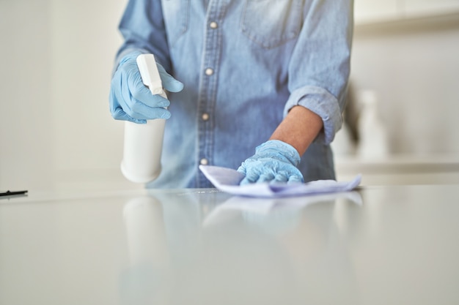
Q: depth of the blue rubber glove at pixel column 138, row 93
[mm]
A: 1143
Q: In this image, which is closer: the point at column 130, row 75 or the point at column 273, row 197?
A: point at column 273, row 197
Q: What's the z-distance of the white spray bottle at pixel column 144, row 133 from the camera, in mm?
A: 1207
